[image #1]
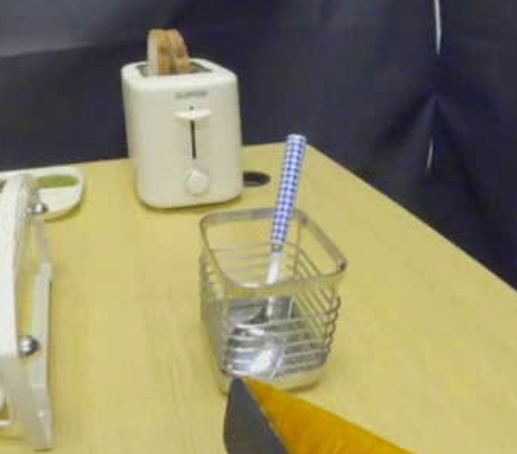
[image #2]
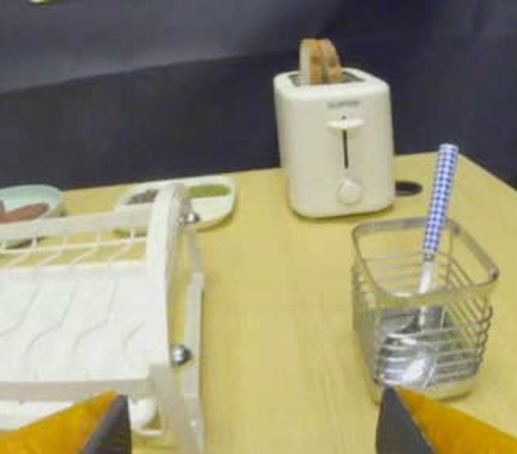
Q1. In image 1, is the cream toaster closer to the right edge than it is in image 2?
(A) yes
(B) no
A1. B

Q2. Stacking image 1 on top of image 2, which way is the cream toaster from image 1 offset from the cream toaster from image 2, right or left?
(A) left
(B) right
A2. A

